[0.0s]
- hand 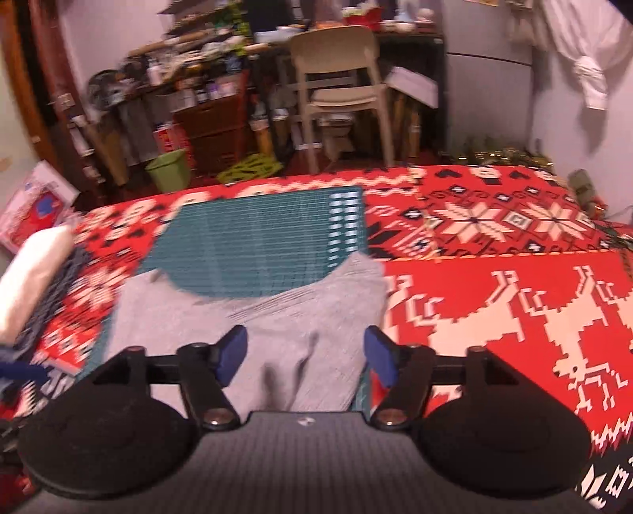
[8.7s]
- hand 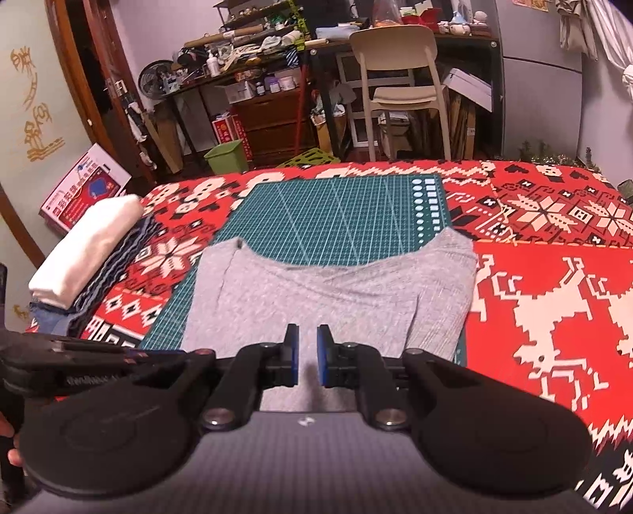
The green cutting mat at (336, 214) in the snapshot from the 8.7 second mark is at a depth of 36.0 cm.
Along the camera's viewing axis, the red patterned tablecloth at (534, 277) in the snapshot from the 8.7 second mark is 21.2 cm out.
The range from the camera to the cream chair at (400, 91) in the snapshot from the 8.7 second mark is 112.3 cm.
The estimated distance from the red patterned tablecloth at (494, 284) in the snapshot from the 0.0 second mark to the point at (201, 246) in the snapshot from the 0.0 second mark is 33.7 cm.
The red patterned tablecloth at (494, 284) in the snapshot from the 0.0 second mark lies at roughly 23.4 cm from the camera.
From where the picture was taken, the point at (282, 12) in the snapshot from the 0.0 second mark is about 110.7 cm away.
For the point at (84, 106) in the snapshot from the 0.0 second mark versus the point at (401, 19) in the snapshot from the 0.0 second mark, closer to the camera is the point at (401, 19) in the snapshot from the 0.0 second mark.
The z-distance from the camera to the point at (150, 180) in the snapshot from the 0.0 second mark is 198.8 cm.
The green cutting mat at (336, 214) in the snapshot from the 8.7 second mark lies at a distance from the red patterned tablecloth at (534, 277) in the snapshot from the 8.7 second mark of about 24.0 cm.
